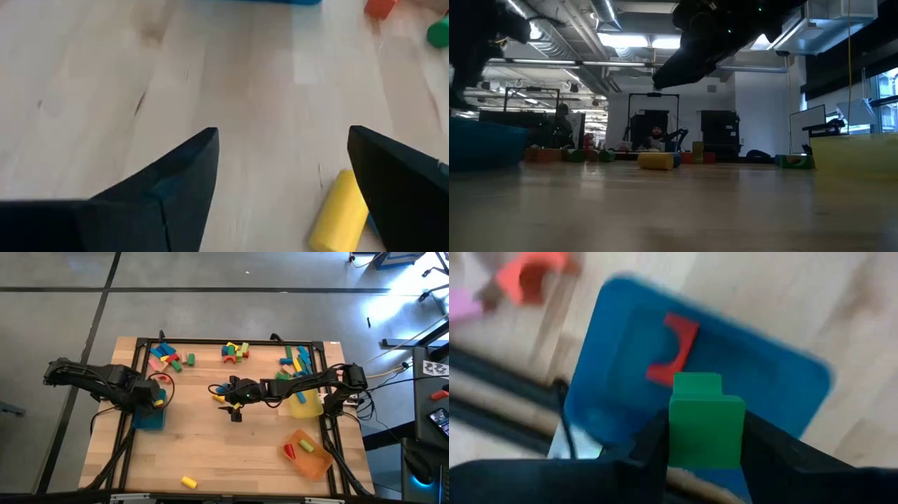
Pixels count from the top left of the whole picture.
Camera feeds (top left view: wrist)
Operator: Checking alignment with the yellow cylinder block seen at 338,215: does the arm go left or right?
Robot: Right.
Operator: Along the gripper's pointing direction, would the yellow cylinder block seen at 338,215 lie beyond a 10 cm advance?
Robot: No.
